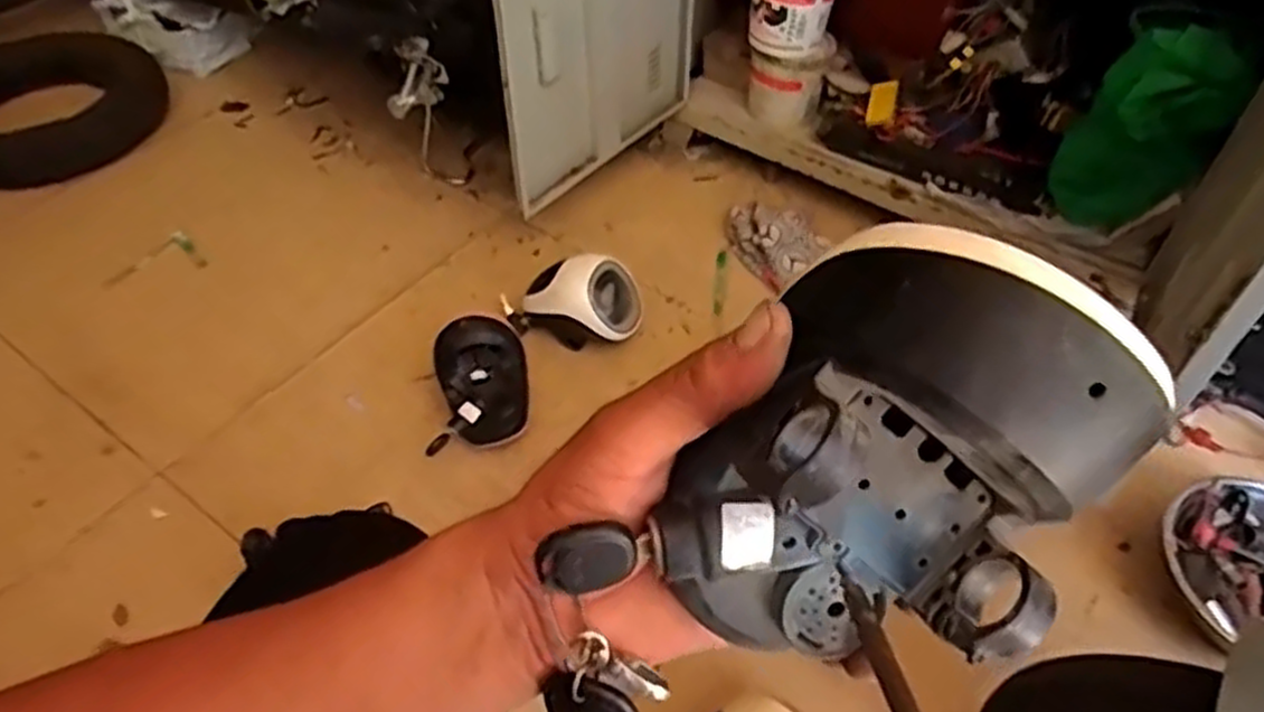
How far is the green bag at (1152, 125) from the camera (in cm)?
102.0
